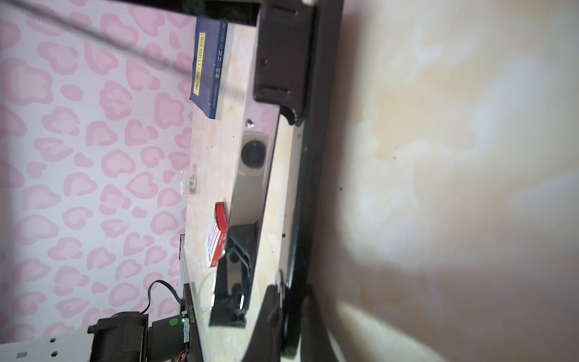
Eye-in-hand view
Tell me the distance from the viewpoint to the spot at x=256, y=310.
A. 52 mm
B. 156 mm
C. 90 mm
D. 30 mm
B
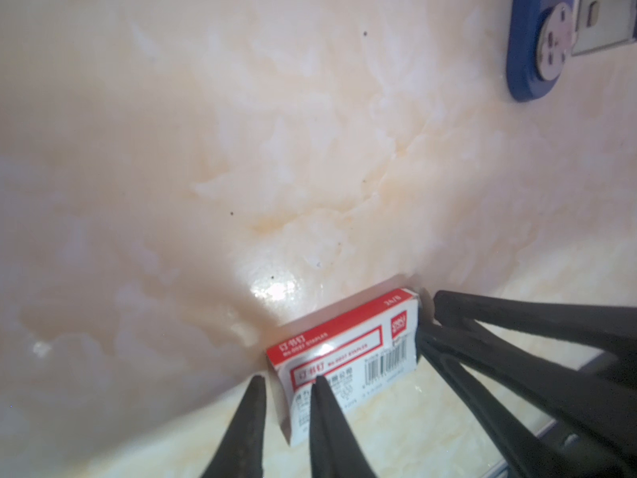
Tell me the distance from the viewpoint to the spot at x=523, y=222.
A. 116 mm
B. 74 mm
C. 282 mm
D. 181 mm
D
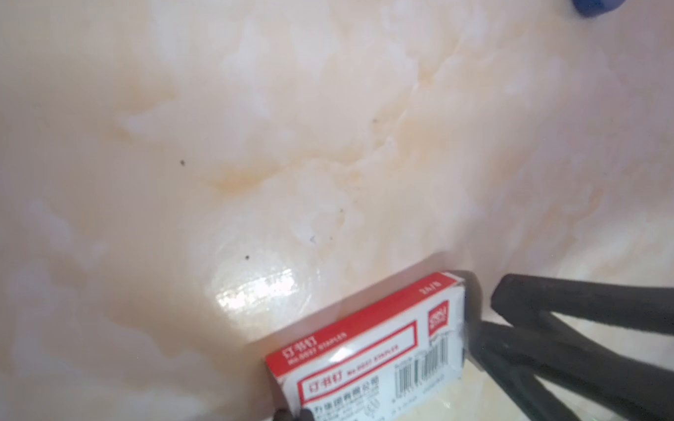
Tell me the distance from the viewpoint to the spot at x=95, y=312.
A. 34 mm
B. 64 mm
B
